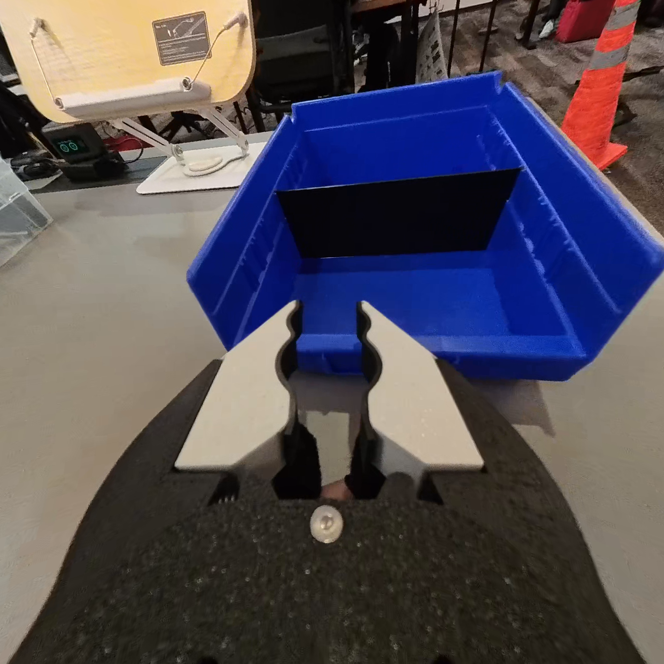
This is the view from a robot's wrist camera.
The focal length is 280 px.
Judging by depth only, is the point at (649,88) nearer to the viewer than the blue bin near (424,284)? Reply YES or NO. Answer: NO
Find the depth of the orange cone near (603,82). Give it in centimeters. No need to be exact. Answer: 115 cm
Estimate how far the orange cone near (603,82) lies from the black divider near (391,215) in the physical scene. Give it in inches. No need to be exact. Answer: 66 in
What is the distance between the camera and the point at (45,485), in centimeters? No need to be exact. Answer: 20 cm
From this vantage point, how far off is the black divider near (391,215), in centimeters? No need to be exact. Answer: 25 cm
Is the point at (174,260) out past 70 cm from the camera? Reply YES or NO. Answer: NO
